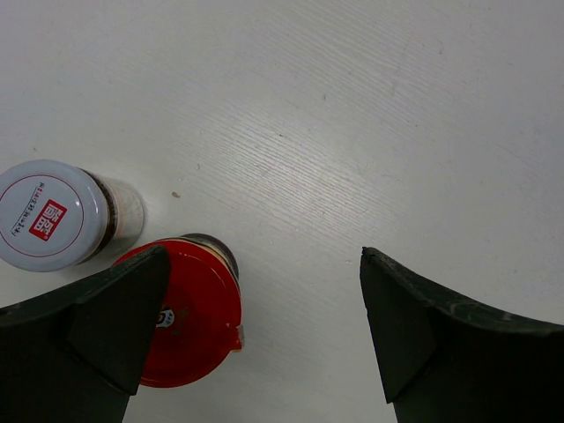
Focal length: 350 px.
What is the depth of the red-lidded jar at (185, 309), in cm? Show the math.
Real size: about 6.4 cm
Endpoints: (169, 238), (201, 377)
Size in pixels = sqrt((201 - 169)^2 + (377 - 238)^2) = 143 px
Depth = focal length * real size / size in pixels = 350 * 6.4 / 143 = 15.7 cm
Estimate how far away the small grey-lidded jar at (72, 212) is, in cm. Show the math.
Real size: about 5.3 cm
Endpoints: (72, 166), (72, 265)
Size in pixels = 265 - 166 = 99 px
Depth = focal length * real size / size in pixels = 350 * 5.3 / 99 = 18.7 cm
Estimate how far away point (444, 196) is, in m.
0.31
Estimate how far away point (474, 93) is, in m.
0.32
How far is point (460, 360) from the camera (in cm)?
6.8
